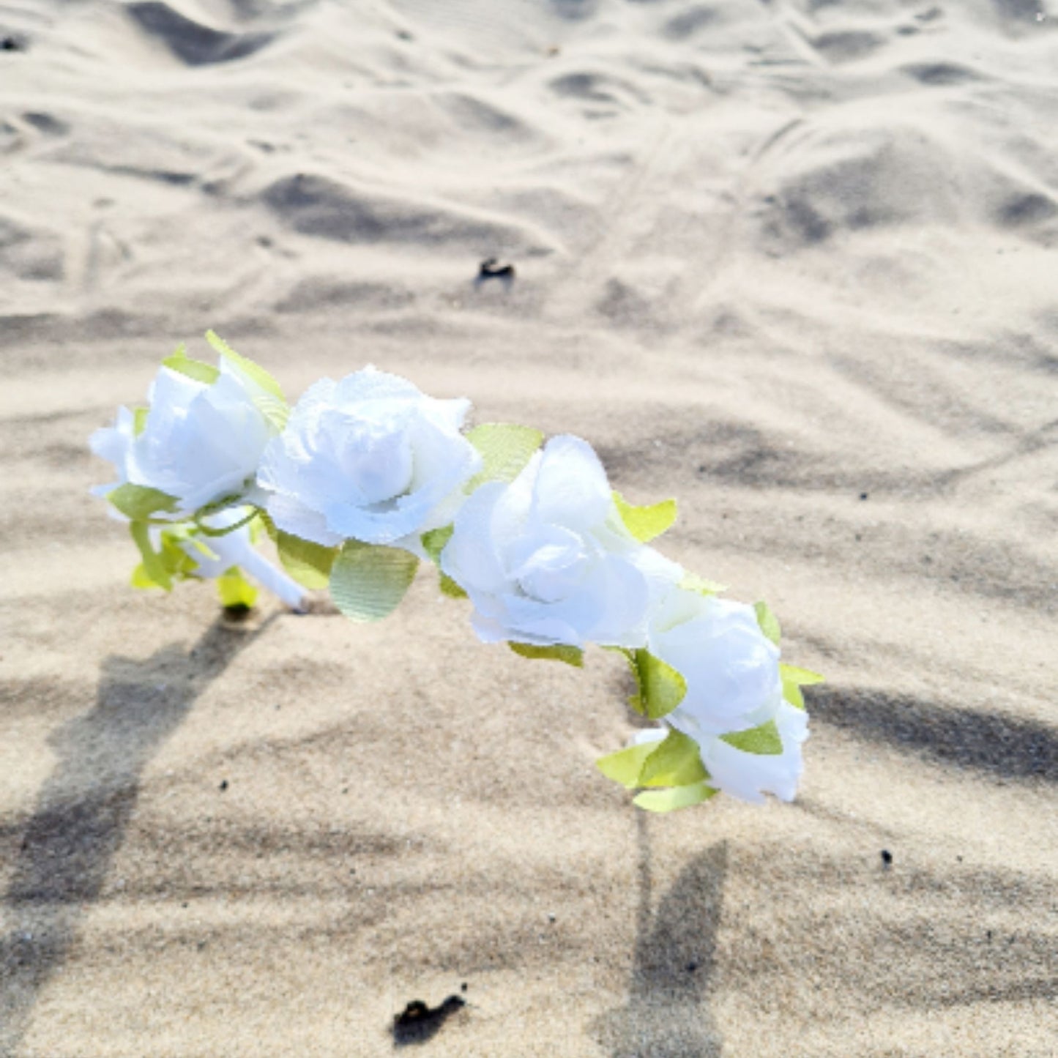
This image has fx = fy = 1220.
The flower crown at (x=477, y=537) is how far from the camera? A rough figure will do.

23 cm from the camera.

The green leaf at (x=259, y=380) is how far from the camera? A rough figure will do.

27 cm from the camera.

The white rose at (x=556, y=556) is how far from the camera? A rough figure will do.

22 cm from the camera.

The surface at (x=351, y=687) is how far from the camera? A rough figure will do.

40 cm from the camera.

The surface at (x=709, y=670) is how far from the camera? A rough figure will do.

24 cm from the camera.

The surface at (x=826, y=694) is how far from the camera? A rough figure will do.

39 cm from the camera.

